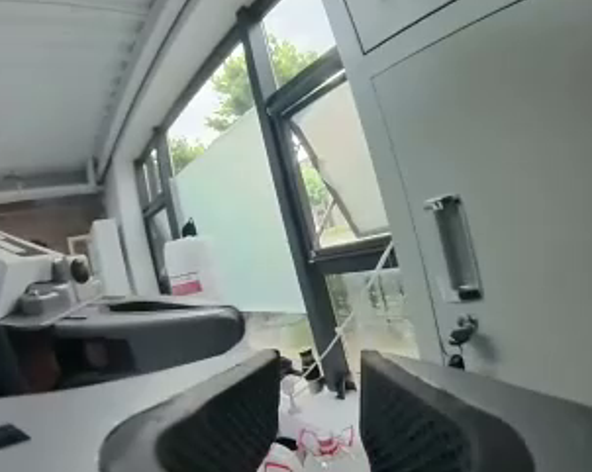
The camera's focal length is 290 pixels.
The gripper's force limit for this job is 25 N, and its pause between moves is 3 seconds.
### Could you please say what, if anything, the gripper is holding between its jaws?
Nothing; the jaws are open

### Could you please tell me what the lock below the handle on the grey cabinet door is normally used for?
Keeping the cabinet door locked

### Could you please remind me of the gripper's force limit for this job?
25 N

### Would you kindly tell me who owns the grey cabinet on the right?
I can't tell who owns the cabinet from this photo.

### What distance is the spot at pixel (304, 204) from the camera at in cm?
149.4 centimeters.

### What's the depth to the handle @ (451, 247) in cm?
26.9 centimeters.

